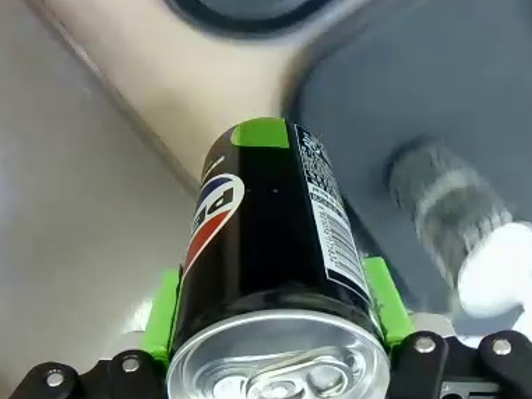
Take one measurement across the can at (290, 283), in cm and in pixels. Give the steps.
Actual size ≈ 4.4 cm
Endpoints: (180, 283), (366, 283)
Size in pixels = 366 - 180 = 186 px
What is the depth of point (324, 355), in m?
0.100
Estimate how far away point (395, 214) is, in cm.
33.8
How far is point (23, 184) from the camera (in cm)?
30.8
